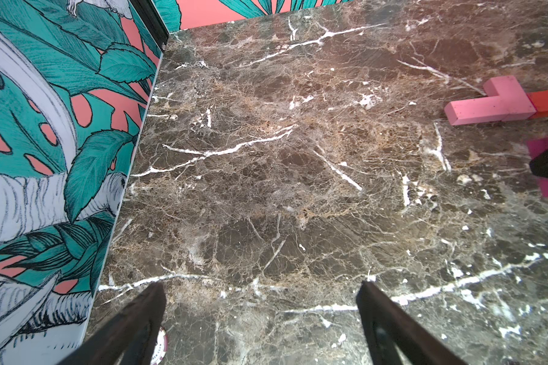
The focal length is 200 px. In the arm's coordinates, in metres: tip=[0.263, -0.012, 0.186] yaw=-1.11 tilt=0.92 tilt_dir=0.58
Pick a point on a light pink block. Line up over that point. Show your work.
Light pink block: at (483, 109)
Where the gripper would land: (282, 284)
Gap right in the picture ≈ 0.280 m
Gap up in the picture ≈ 0.198 m
Picture right, in the arm's axes = (cos(yaw), sin(yaw)) = (cos(-1.11), sin(-1.11)) = (0.445, -0.896)
Picture up, in the arm's axes = (-sin(yaw), cos(yaw)) = (0.896, 0.445)
Move = gap right · picture right + gap up · picture up = 0.280 · (0.445, -0.896) + 0.198 · (0.896, 0.445) = (0.302, -0.163) m
Goal = tip + move = (0.263, -0.012) + (0.302, -0.163) = (0.565, -0.175) m
Length of the move = √(0.302² + (-0.163)²) = 0.343 m
Lined up to begin with (within 0.02 m)? 0.343 ≥ 0.02, so no
